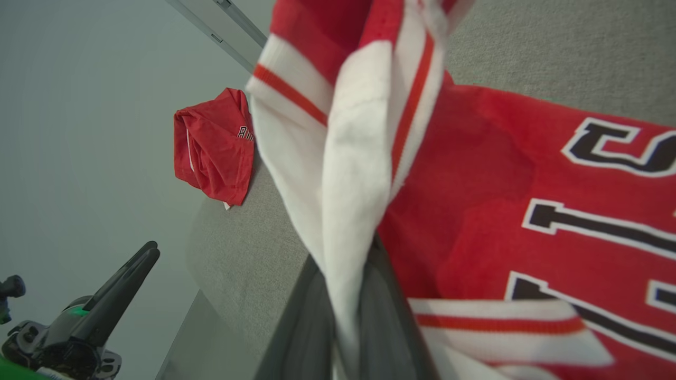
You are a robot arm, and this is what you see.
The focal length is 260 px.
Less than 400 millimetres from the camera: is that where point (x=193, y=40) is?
Nope.
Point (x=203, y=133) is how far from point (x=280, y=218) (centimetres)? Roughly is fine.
16 centimetres.
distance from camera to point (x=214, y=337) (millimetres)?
705 millimetres.
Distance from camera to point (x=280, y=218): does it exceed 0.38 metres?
Nope.
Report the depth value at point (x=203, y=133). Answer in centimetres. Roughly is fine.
32 centimetres.
